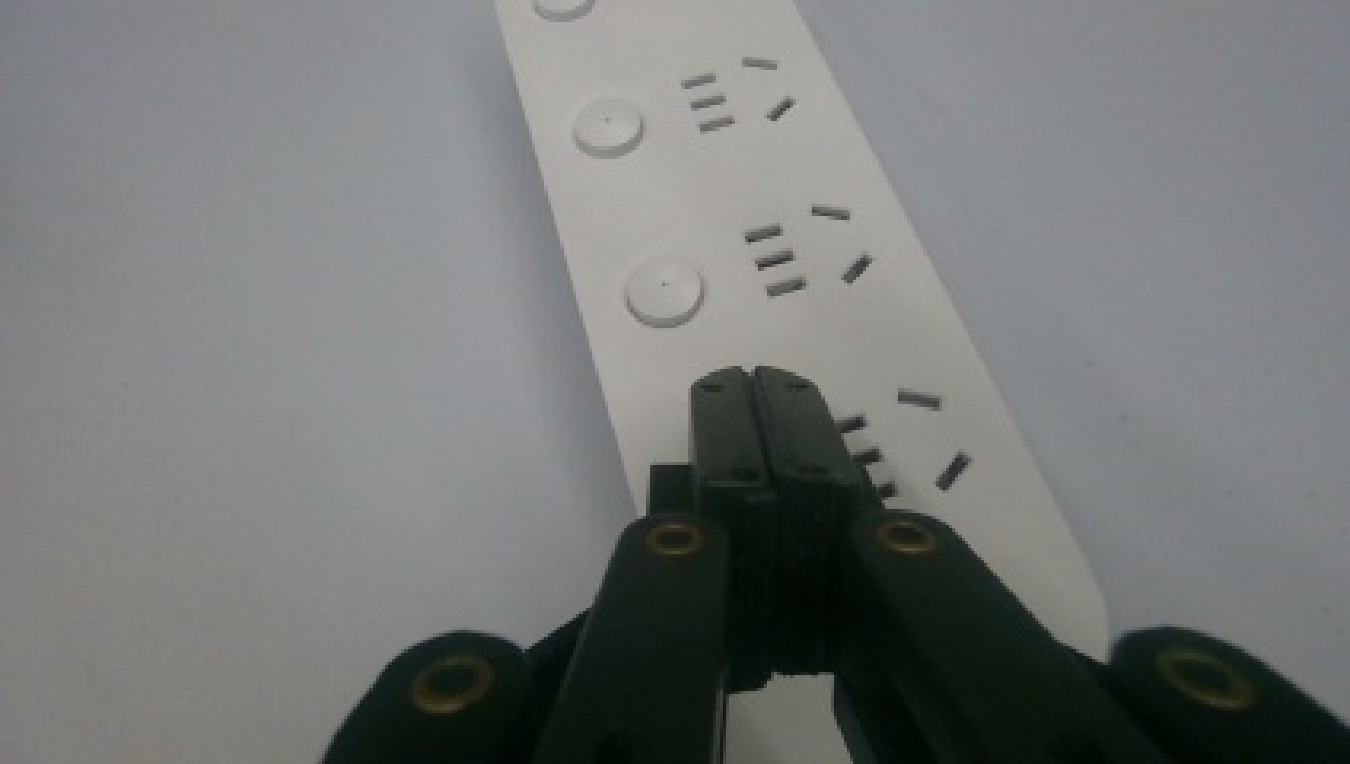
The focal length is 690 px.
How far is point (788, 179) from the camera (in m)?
0.140
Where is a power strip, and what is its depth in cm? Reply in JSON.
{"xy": [746, 259], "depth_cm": 13.3}
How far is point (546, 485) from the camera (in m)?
0.151
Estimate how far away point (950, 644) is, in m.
0.057
